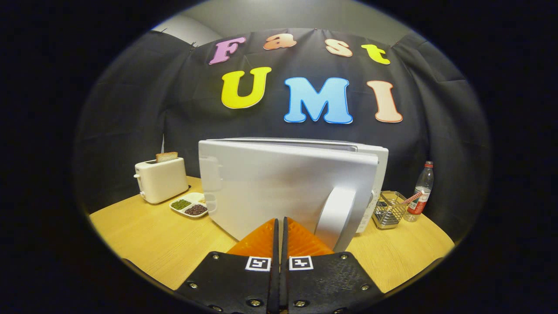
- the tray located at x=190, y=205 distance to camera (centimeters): 38.5
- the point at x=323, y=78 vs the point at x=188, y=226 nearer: point at x=188, y=226
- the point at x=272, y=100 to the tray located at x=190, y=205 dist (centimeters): 66.7
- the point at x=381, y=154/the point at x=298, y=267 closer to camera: point at x=298, y=267
